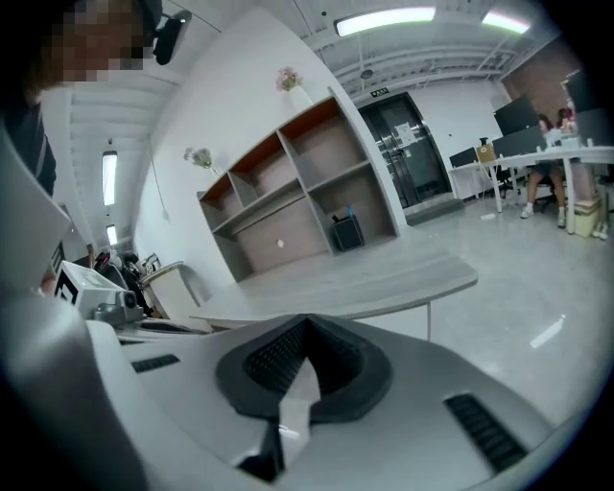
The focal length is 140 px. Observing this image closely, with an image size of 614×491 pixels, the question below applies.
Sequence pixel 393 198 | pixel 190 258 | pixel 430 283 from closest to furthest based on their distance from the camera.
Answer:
pixel 430 283 → pixel 393 198 → pixel 190 258

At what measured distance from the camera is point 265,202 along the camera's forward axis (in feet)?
2.036

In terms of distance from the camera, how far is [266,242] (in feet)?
2.533

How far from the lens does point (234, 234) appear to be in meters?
0.830

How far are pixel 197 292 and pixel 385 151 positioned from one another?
3.790 meters

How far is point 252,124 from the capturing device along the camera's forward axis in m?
0.613

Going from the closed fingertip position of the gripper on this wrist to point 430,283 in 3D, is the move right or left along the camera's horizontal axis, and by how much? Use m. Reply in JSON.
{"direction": "right", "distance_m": 0.208}

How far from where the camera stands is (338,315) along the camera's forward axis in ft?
0.757

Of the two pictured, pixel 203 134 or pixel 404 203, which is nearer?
pixel 203 134

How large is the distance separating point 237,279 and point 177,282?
0.859 metres

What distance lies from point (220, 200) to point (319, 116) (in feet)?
2.335

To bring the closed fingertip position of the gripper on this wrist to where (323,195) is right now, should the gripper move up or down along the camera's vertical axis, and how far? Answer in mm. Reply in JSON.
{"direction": "up", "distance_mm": 254}

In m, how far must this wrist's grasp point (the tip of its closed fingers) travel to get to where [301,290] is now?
0.287

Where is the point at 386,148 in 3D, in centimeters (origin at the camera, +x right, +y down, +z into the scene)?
(156.4, -187.2, 235.0)

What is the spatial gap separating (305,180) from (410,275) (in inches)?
17.77

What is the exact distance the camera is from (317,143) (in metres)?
0.530

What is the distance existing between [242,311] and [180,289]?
127.6 cm

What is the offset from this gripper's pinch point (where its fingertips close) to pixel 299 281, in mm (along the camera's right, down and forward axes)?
(-14, 66, 341)

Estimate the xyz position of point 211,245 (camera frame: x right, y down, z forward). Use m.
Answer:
(-0.729, 0.020, 1.006)

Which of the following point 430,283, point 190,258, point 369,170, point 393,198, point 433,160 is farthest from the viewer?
point 433,160

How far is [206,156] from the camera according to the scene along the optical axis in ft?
2.168

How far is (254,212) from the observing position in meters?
0.694

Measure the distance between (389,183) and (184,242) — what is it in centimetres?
165.1

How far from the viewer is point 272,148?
0.556 meters

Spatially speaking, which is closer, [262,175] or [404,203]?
[262,175]

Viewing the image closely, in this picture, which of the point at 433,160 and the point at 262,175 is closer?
the point at 262,175

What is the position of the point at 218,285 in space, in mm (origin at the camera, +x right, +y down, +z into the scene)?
(-774, 368, 1141)
